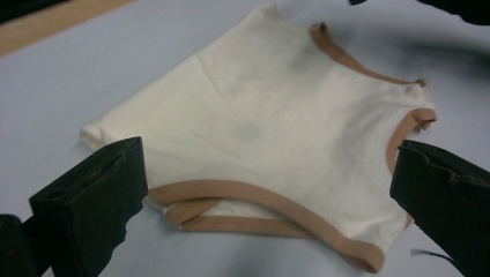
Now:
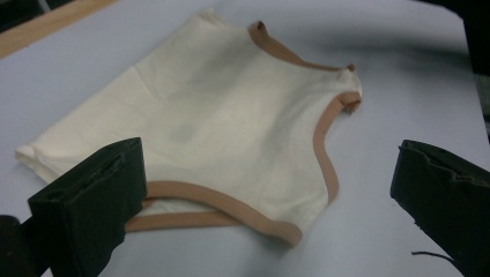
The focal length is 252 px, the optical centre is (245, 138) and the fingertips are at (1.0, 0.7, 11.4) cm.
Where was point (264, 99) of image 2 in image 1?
[329, 105]
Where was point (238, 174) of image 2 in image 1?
[310, 183]
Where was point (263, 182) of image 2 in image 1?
[337, 195]
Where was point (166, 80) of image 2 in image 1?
[228, 73]
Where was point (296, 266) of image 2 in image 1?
out of view
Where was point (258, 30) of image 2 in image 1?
[320, 32]
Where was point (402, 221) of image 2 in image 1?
out of view
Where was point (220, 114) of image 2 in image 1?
[284, 116]
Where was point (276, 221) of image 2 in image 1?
[353, 239]
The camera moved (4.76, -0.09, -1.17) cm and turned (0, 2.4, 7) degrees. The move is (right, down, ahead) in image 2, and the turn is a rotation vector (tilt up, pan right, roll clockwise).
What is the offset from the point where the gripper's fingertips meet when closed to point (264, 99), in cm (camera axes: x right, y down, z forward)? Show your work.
Match in image 1: (329, 105)
Lens distortion: small
Corrected for the turn = (329, 105) rotated by (0, -2.4, -7) degrees = (313, 96)
Shift in x = 313 - 264 = 49 px
Pixels from centre = 313 - 245 = 68 px
Depth = (focal length * move right - pixels from centre * move ahead) / shift = (252 * 4.76 - 68 * (-1.17)) / 49 = (1199.52 - (-79.56)) / 49 = 1279.08 / 49 = 26.1 cm
Right of the camera = (x - centre x) * depth / focal length = (264 - 245) * 26.1 / 252 = 2.0 cm
Down from the camera = (y - centre y) * depth / focal length = (99 - 138) * 26.1 / 252 = -4.0 cm
From the fingertips = (right, down, depth) - fingertips = (2.0, -4.0, 26.1) - (1.0, 0.7, 11.4) = (1.0, -4.7, 14.7) cm
Would closing now pinch that exact spot? no
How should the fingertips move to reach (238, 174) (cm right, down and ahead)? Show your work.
Match in image 1: (310, 183)
Lens distortion: small
Corrected for the turn = (310, 183) rotated by (0, -2.4, -7) degrees = (304, 175)
Shift in x = 304 - 238 = 66 px
Pixels from centre = 304 - 245 = 59 px
Depth = (focal length * move right - pixels from centre * move ahead) / shift = (252 * 4.76 - 59 * (-1.17)) / 66 = (1199.52 - (-69.03)) / 66 = 1268.55 / 66 = 19.2 cm
Right of the camera = (x - centre x) * depth / focal length = (238 - 245) * 19.2 / 252 = -0.5 cm
Down from the camera = (y - centre y) * depth / focal length = (174 - 138) * 19.2 / 252 = 2.7 cm
From the fingertips = (right, down, depth) - fingertips = (-0.5, 2.7, 19.2) - (1.0, 0.7, 11.4) = (-1.5, 2.0, 7.8) cm
Would closing now pinch that exact spot? no
